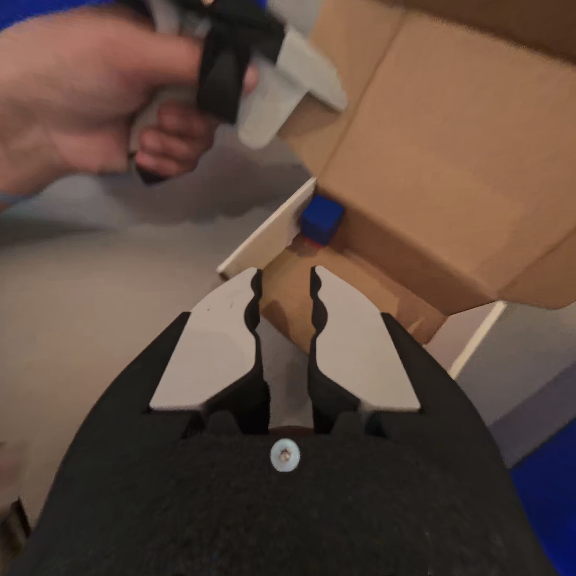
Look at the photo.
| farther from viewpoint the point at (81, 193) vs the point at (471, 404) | The point at (81, 193). |
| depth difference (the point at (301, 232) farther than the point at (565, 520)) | 11 cm. |
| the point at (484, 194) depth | 14 cm. |
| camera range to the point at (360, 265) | 22 cm. |
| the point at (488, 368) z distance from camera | 19 cm. |
